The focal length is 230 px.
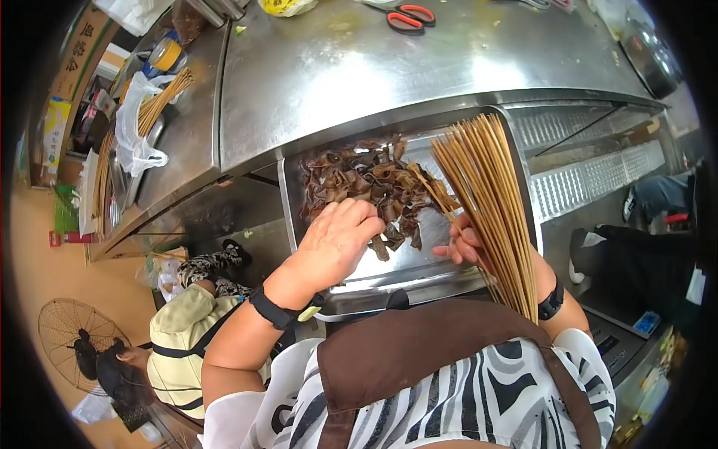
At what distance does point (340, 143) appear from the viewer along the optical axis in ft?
1.212

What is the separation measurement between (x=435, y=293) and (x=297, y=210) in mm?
256

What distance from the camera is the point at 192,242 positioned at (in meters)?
1.175

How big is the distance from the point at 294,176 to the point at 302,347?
0.267 m

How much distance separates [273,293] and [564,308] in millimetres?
399

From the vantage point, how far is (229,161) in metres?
0.320

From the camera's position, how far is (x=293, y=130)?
0.298 meters

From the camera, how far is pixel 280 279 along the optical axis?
0.851ft

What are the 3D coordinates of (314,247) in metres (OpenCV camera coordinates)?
(-0.056, 0.037, 0.269)

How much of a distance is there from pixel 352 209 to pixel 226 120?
0.280m

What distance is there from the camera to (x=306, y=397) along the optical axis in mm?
160

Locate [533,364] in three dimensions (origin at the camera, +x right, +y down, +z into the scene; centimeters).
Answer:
(16.2, 13.8, 13.6)

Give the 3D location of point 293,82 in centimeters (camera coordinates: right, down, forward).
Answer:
(-10.4, -20.8, 30.1)

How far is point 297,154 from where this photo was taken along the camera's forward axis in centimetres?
38.1

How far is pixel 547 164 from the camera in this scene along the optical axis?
2.876 ft

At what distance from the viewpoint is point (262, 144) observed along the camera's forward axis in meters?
0.306

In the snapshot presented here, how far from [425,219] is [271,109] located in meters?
0.297
